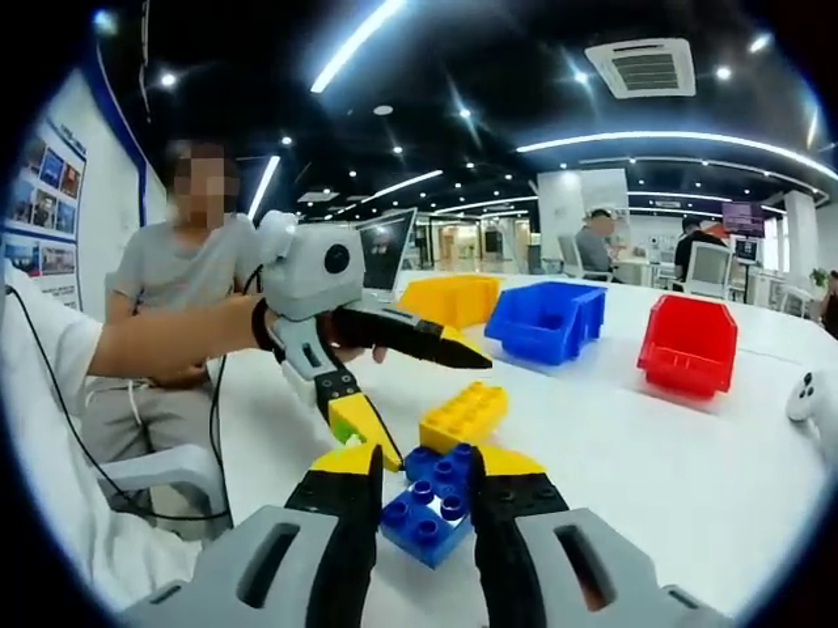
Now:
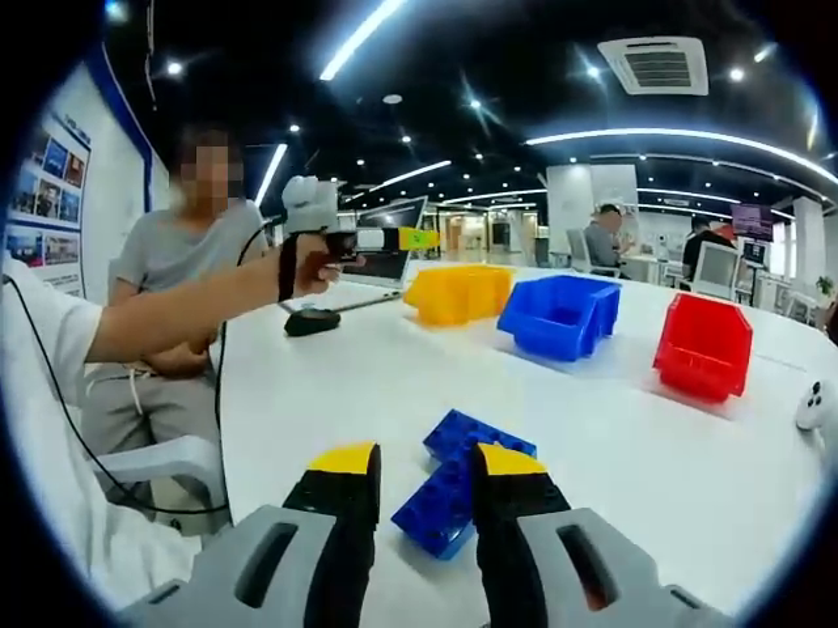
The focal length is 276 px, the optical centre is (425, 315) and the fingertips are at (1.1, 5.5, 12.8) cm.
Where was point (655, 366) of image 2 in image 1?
[639, 366]
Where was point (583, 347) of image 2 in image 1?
[568, 350]
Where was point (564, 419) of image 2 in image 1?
[550, 420]
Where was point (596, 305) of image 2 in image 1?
[579, 309]
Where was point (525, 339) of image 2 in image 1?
[512, 345]
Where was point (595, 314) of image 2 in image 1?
[578, 318]
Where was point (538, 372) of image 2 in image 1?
[526, 376]
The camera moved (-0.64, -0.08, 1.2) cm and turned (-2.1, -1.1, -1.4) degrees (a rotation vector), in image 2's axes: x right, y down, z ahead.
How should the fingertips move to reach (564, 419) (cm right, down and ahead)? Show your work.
Match in image 1: (550, 420)
Lens distortion: too large to triangulate
Depth ≈ 19.3 cm
Right of the camera ≈ 11.4 cm
Down from the camera ≈ 8.4 cm
Offset = (right, down, depth) - fingertips = (11.4, 8.4, 19.3) - (1.1, 5.5, 12.8) = (10.3, 2.9, 6.5) cm
Between the fingers? no
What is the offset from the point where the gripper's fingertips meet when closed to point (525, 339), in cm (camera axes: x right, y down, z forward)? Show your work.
Match in image 1: (512, 345)
Lens distortion: small
Corrected for the turn = (512, 345) rotated by (2.1, 1.1, 1.4) degrees = (517, 337)
Disparity in x = 517 - 525 = -8 px, too small to triangulate
Depth ≈ 32.0 cm
Right of the camera ≈ 12.2 cm
Down from the camera ≈ 2.9 cm
Offset = (right, down, depth) - fingertips = (12.2, 2.9, 32.0) - (1.1, 5.5, 12.8) = (11.1, -2.6, 19.2) cm
Between the fingers? no
